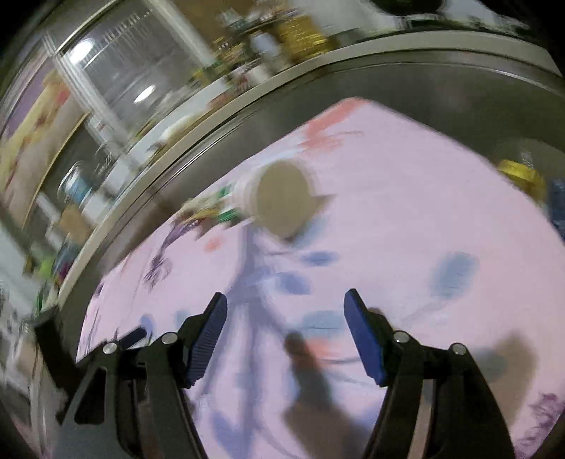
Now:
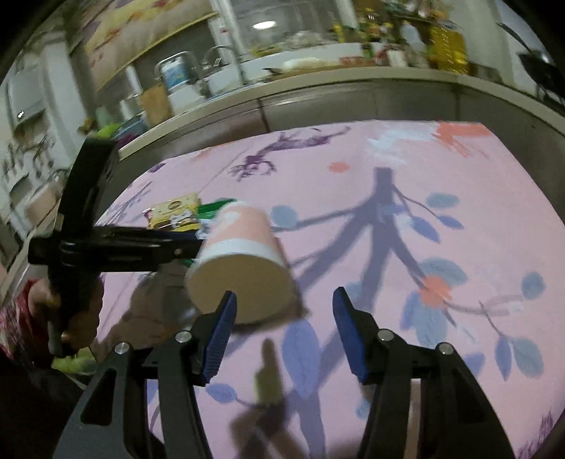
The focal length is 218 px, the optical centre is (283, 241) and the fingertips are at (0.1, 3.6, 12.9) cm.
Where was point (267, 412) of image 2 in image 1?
out of view
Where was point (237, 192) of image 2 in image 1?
[151, 305]
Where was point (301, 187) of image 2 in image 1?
[188, 282]
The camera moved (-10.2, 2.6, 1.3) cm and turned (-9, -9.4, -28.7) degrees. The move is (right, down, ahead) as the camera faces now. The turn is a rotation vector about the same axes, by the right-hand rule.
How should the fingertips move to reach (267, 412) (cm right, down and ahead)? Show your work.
Same point in image 1: out of view, so can't triangulate
Estimated depth ≈ 11.0 cm
Right of the camera ≈ -1.1 cm
Down from the camera ≈ 11.2 cm
From the fingertips = (right, down, depth) - fingertips = (-1.1, 11.2, 11.0) - (0.1, 3.6, 12.9) = (-1.2, 7.6, -1.9) cm
Between the fingers? no
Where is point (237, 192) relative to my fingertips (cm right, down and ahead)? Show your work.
Same point in image 1: (151, 305)
Lens distortion: too large to triangulate
Estimated depth ≈ 30.5 cm
Right of the camera ≈ -6.7 cm
Down from the camera ≈ -7.2 cm
From the fingertips = (right, down, depth) - fingertips = (-6.7, -7.2, 30.5) - (0.1, 3.6, 12.9) = (-6.8, -10.8, 17.6) cm
Between the fingers? no
